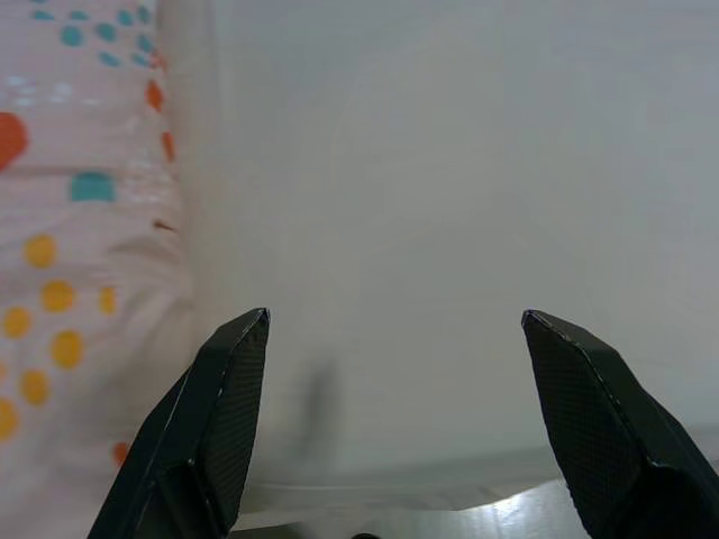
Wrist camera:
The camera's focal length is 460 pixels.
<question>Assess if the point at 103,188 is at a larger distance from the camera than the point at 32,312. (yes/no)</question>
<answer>yes</answer>
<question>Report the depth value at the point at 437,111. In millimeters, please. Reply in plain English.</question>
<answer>The estimated depth of the point at 437,111 from the camera is 381 mm.</answer>
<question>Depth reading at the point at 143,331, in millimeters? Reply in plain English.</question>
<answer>From the viewpoint of this photo, the point at 143,331 is 241 mm away.</answer>
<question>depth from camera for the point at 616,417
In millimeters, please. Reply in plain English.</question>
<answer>Seen from the camera, the point at 616,417 lies at a depth of 73 mm.</answer>
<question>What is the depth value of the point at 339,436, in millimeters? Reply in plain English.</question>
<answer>In this image, the depth of the point at 339,436 is roughly 266 mm.</answer>
